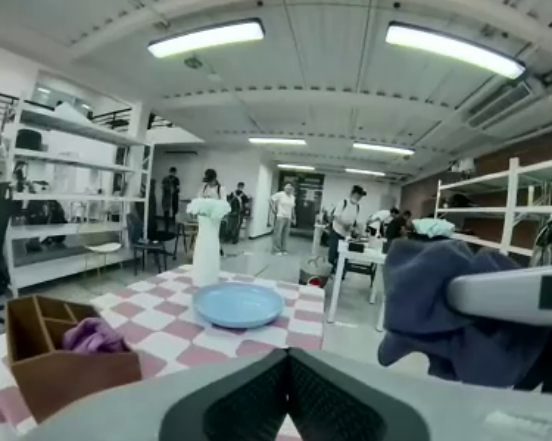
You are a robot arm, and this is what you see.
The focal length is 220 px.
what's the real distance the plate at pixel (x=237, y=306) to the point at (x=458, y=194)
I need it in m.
4.40 m or so.
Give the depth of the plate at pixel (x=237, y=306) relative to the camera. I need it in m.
Around 0.59 m.
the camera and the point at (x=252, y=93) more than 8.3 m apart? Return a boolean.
False
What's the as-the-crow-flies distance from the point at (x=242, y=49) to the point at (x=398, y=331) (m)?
Approximately 3.05 m.
